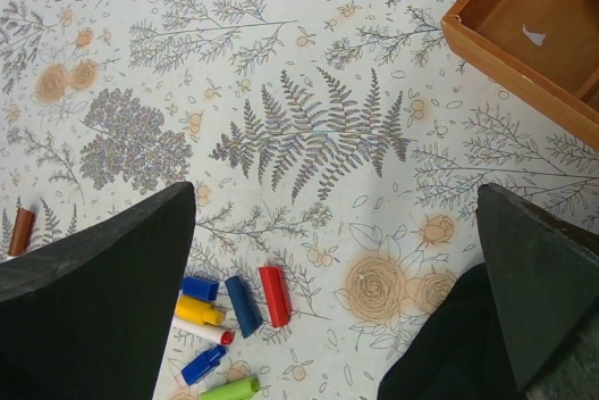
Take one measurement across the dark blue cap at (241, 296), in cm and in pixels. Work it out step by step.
Physical span ≈ 4.0 cm
Edge pixels: (235, 276), (253, 332)
Span in pixels = √((253 - 235)² + (332 - 276)²) = 59 px
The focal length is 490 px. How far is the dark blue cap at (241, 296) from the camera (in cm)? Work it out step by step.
Distance from the camera = focal length · physical span / span in pixels = 490 · 4.0 / 59 = 33.2 cm
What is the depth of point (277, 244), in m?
0.350
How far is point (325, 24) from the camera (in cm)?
37.5
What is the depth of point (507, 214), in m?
0.121
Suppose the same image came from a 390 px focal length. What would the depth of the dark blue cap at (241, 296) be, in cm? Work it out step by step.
Distance from the camera = focal length · physical span / span in pixels = 390 · 4.0 / 59 = 26.4 cm
